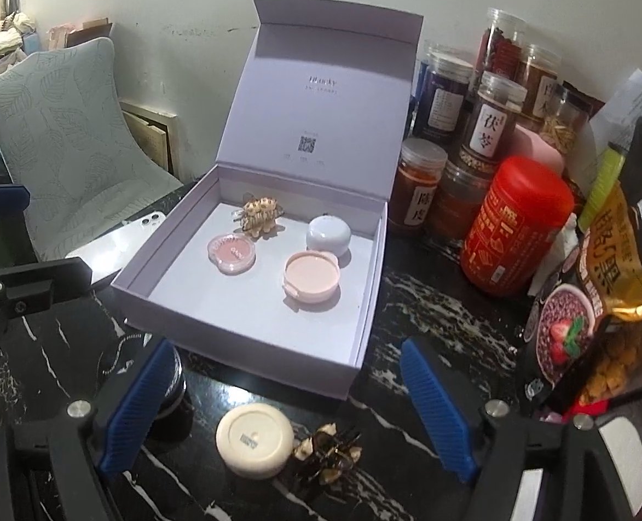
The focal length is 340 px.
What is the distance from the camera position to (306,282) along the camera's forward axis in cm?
33.3

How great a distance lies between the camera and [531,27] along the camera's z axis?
1.026 ft

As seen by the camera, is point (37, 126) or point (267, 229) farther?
point (37, 126)

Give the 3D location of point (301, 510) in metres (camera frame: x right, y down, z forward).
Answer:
(-0.009, 0.189, 0.202)

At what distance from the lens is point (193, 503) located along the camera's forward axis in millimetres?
191

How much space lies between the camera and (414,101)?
398 mm

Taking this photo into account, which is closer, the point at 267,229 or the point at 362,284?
the point at 362,284

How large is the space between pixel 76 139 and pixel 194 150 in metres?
0.351

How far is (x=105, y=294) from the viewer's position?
309 mm

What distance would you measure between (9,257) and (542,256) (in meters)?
1.310

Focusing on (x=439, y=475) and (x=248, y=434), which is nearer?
(x=248, y=434)

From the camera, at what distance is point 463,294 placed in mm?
381

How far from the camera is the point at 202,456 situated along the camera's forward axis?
8.68 inches

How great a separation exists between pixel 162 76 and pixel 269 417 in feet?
3.159

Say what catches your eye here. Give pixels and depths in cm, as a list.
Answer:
- red canister (516, 225): 31.4 cm
- cream round compact (255, 439): 19.7 cm
- grey leaf-pattern chair (70, 131): 66.7 cm

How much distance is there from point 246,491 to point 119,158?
933 millimetres

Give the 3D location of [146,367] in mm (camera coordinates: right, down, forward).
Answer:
(-51, 33, 88)

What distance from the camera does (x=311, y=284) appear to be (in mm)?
332
